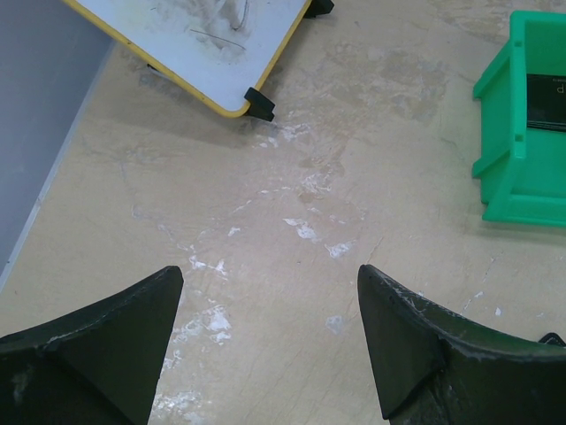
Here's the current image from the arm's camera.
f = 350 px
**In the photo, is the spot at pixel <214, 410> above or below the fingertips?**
below

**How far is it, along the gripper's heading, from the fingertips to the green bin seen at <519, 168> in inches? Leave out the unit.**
5.1

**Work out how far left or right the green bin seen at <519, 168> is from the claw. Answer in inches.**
right: 7.7

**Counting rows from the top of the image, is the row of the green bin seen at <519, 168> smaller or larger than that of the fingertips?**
smaller

